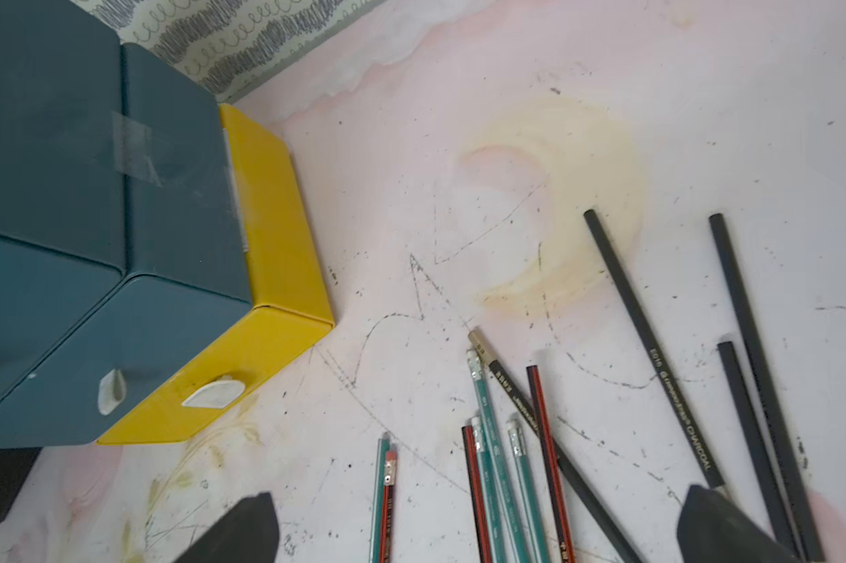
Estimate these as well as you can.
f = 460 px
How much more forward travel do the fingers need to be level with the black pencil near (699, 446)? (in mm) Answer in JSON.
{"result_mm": 100}
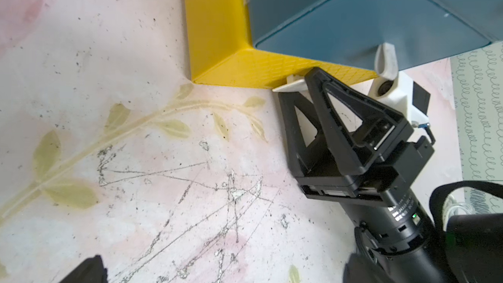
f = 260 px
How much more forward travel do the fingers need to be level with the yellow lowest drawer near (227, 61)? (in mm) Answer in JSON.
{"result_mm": 109}
